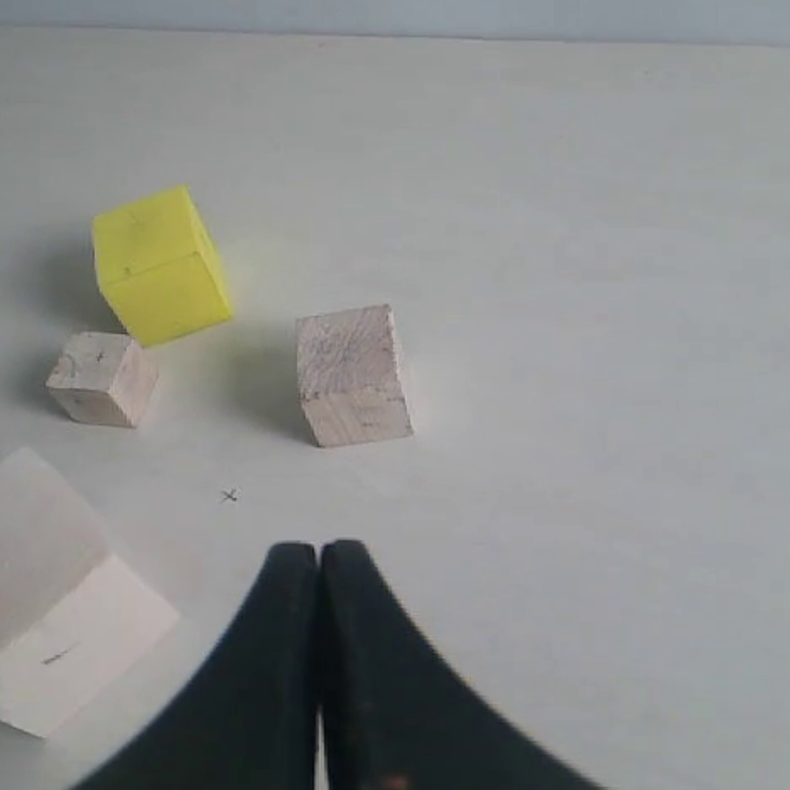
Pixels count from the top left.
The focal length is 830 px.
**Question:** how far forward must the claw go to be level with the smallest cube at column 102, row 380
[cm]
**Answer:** roughly 32.3 cm

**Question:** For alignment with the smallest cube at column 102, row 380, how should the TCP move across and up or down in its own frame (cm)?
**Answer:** left 10.9 cm / down 8.9 cm

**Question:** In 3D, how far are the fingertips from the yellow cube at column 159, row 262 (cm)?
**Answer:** roughly 36.1 cm

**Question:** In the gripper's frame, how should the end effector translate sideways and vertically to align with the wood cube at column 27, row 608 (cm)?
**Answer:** left 11.1 cm / down 13.1 cm

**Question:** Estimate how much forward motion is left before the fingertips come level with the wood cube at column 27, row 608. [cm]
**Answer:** roughly 18.0 cm

